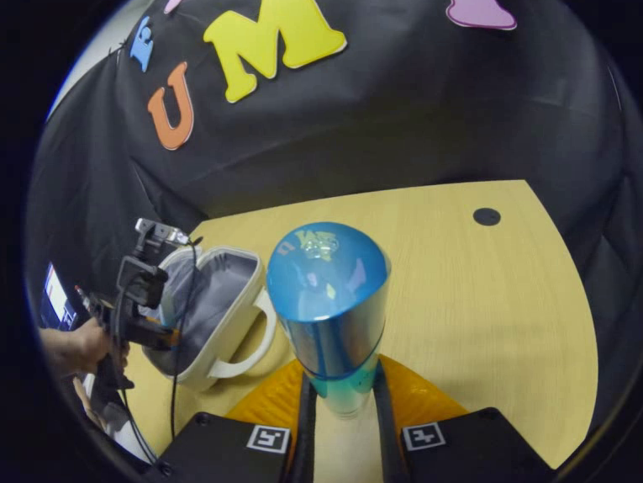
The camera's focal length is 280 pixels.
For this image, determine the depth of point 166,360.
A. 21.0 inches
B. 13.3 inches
B. 13.3 inches
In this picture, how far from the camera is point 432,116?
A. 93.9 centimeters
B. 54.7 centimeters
B. 54.7 centimeters
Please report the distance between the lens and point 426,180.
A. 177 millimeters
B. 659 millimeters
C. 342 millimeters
B. 659 millimeters
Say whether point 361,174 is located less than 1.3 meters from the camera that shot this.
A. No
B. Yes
B. Yes
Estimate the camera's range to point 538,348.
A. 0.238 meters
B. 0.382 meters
A. 0.238 meters
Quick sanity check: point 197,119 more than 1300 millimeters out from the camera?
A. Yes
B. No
B. No
